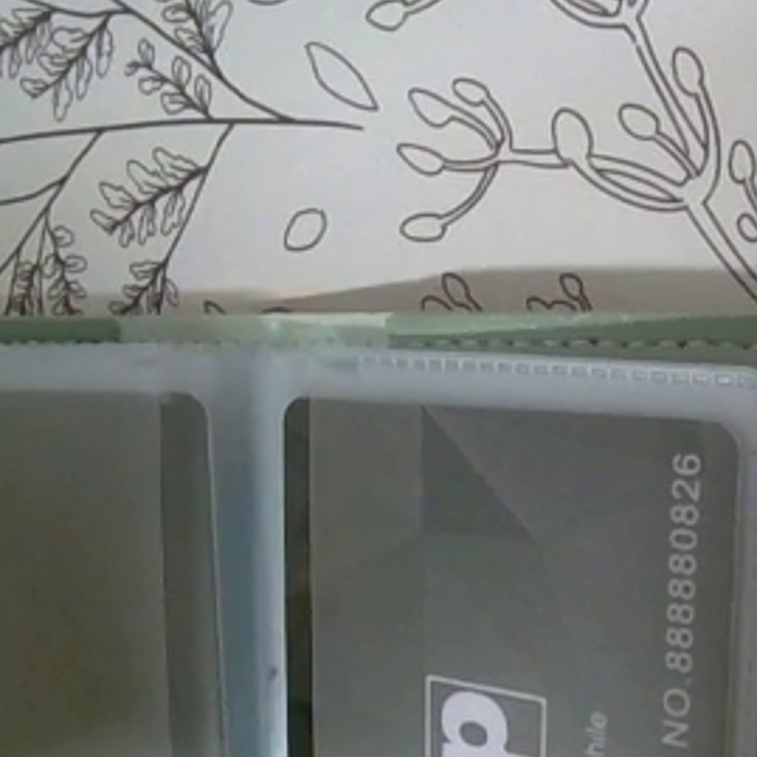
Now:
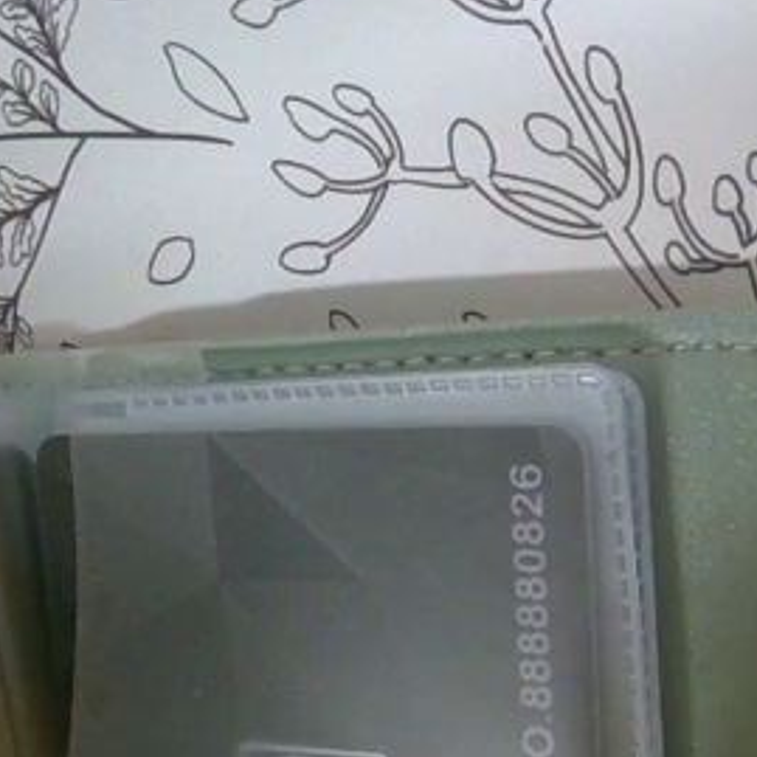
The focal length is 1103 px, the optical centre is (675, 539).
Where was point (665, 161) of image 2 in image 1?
[739, 145]
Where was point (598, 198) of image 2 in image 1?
[680, 176]
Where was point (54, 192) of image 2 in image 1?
[204, 171]
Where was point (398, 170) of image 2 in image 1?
[507, 152]
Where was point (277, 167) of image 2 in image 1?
[401, 149]
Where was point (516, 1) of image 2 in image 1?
[614, 9]
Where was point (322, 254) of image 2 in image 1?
[438, 224]
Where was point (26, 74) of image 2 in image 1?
[184, 69]
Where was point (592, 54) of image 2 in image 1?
[679, 54]
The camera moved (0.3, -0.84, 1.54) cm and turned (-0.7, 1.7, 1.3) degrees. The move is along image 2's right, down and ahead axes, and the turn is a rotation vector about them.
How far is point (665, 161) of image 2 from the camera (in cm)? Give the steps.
In image 1: (739, 145)
Lens distortion: small
Without the rotation = (739, 145) rotated by (0.7, -1.7, -1.3) degrees = (697, 129)
Shift in x = 697 - 665 = 32 px
Pixels from centre = 697 - 675 = 22 px
Depth = (focal length * move right - pixels from centre * move ahead) / shift = (1103 * 0.3 - 22 * 1.54) / 32 = (330.9 - 33.88) / 32 = 297.02 / 32 = 9.3 cm
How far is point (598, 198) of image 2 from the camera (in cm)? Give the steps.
In image 1: (680, 176)
Lens distortion: small
Without the rotation = (680, 176) rotated by (0.7, -1.7, -1.3) degrees = (639, 161)
Shift in x = 639 - 598 = 41 px
Pixels from centre = 639 - 675 = -36 px
Depth = (focal length * move right - pixels from centre * move ahead) / shift = (1103 * 0.3 - (-36) * 1.54) / 41 = (330.9 - (-55.44)) / 41 = 386.34 / 41 = 9.4 cm
